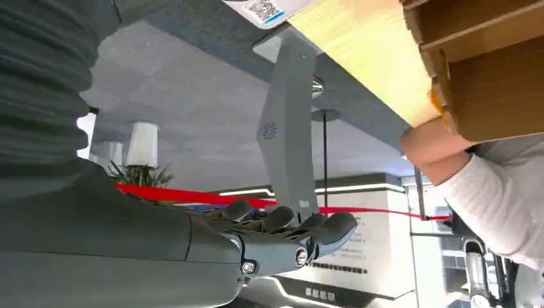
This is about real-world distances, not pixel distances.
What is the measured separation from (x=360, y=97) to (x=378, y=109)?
1.054 feet

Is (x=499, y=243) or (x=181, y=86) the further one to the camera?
(x=181, y=86)

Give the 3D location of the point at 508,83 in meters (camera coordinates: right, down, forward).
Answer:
(0.151, -0.046, 0.176)

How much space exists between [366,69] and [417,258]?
5.929 m

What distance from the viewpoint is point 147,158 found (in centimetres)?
267.8

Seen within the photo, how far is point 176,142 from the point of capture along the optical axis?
346.2cm

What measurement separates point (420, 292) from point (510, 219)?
5545 mm

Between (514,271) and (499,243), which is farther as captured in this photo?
(514,271)

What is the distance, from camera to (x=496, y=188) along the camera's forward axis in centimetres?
58.2

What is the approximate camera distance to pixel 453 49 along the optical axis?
0.190 meters

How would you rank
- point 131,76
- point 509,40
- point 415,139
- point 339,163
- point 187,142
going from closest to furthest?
1. point 509,40
2. point 415,139
3. point 131,76
4. point 187,142
5. point 339,163

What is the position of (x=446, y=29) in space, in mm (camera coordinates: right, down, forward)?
(89, -64, 140)

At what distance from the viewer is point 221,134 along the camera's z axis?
10.262 ft

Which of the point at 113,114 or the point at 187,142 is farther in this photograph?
the point at 187,142

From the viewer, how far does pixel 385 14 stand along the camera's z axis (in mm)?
265

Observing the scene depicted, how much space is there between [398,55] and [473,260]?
1.734m

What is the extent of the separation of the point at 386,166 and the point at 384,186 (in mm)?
666

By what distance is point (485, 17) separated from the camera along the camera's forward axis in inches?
5.10

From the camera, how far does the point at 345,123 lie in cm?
275.4

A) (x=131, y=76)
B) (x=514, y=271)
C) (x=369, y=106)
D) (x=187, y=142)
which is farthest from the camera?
(x=187, y=142)

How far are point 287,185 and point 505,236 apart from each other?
76.6 centimetres

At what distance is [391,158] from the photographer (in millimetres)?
4170

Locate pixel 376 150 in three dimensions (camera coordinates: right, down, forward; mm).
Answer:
(1399, -71, 3736)
